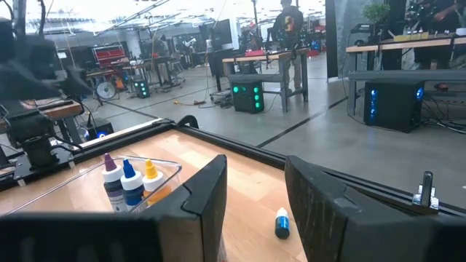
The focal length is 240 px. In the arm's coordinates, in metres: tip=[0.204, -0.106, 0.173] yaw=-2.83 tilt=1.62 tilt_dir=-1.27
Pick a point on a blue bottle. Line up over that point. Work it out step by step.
Blue bottle: at (132, 179)
Where the gripper would land: below the image
Error right in the image ≈ -0.159 m
Error up in the image ≈ 0.178 m
Image right, in the arm's axes = (cos(yaw), sin(yaw)) = (cos(-2.83), sin(-2.83)) = (-0.952, -0.307)
Image up, in the arm's axes = (-sin(yaw), cos(yaw)) = (0.307, -0.952)
Move = error right × image right + error up × image up = -0.159 × (-0.952, -0.307) + 0.178 × (0.307, -0.952) = (0.206, -0.121) m
New position = tip + move = (0.204, -0.106) + (0.206, -0.121) = (0.410, -0.227) m
Distance to move = √(0.206² + (-0.121)²) = 0.239 m
Lined up before moving (within 0.02 m)? 0.239 ≥ 0.02, so no
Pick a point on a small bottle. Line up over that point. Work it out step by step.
Small bottle: at (154, 179)
Where the gripper would land: below the image
Error right in the image ≈ -0.125 m
Error up in the image ≈ 0.170 m
Image right, in the arm's axes = (cos(yaw), sin(yaw)) = (cos(-2.83), sin(-2.83)) = (-0.952, -0.307)
Image up, in the arm's axes = (-sin(yaw), cos(yaw)) = (0.307, -0.952)
Move = error right × image right + error up × image up = -0.125 × (-0.952, -0.307) + 0.170 × (0.307, -0.952) = (0.171, -0.123) m
New position = tip + move = (0.204, -0.106) + (0.171, -0.123) = (0.375, -0.229) m
Distance to move = √(0.171² + (-0.123)²) = 0.211 m
Lined up before moving (within 0.02 m)? 0.211 ≥ 0.02, so no
